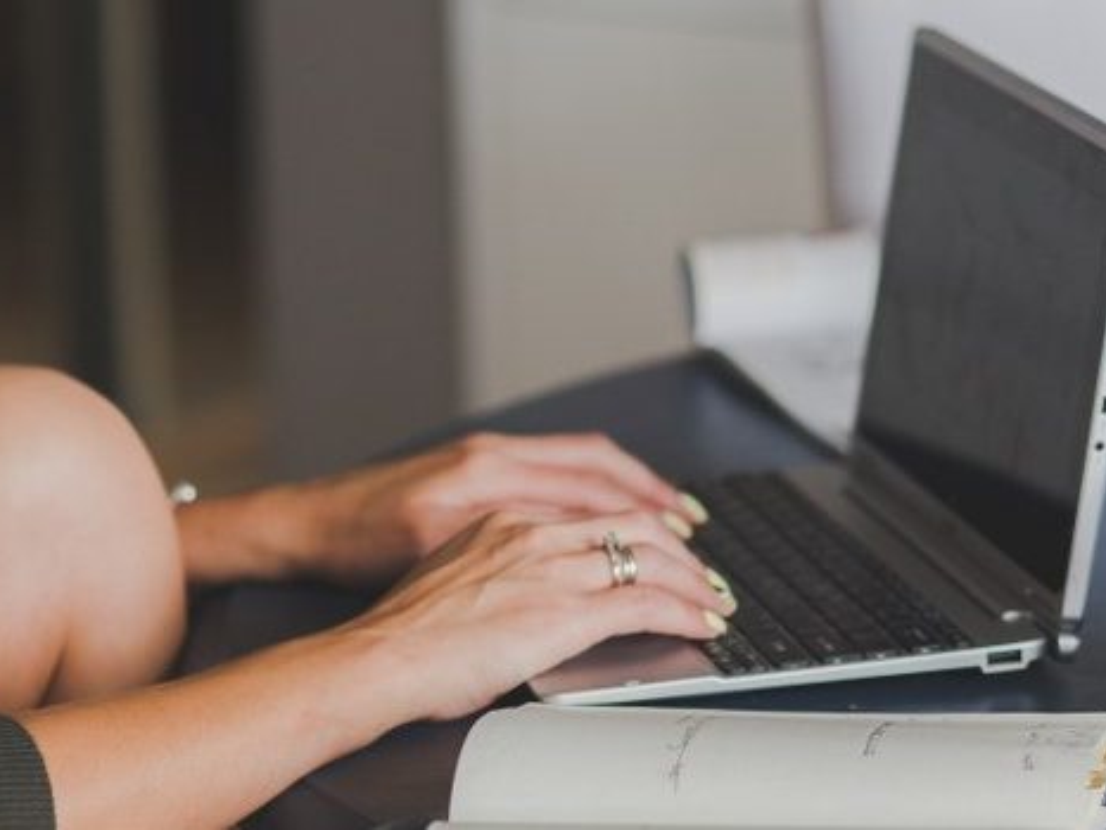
For this image, determine the depth of the laptop. Report lengths in feet.
5.5
For this image, determine the depth of pixel [487, 688]. Report lengths in feet.
4.9
For this image, determine the depth of the laptop keyboard. Report lengths in feet.
5.3
